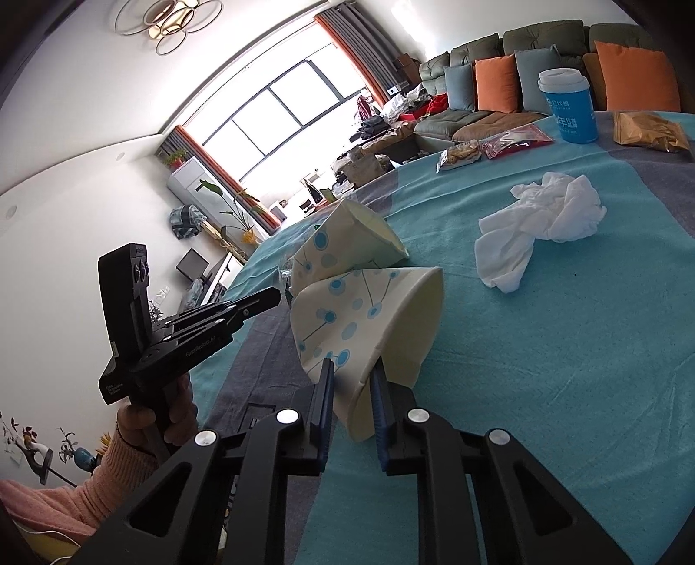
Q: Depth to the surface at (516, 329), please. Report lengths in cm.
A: 11.8 cm
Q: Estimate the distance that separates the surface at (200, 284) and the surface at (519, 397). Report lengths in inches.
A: 112.5 in
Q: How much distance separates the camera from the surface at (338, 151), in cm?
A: 439.6 cm
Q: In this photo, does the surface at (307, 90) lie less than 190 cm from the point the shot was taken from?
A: No
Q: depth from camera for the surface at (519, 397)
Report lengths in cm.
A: 9.7 cm
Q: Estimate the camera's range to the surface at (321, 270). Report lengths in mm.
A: 162 mm
